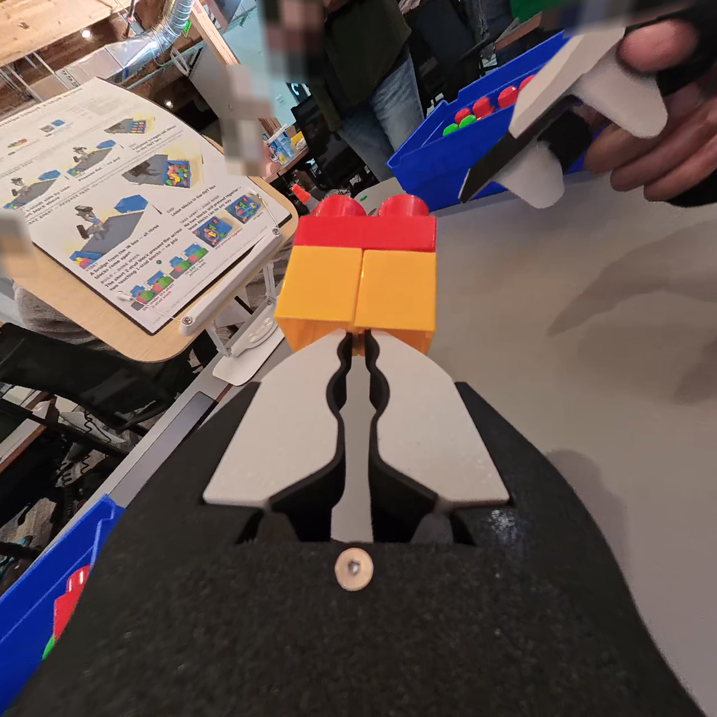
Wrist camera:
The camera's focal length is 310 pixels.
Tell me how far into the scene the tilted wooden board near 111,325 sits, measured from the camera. Approximately 392mm.
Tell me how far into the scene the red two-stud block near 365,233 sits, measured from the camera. Approximately 135mm.
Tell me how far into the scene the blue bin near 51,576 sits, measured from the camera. Approximately 272mm.
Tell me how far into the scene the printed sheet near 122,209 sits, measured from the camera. Approximately 427mm.
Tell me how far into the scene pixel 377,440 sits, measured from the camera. Approximately 76mm.
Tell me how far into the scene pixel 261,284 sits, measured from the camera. Approximately 3564mm.
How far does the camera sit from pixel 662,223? Approximately 260mm.
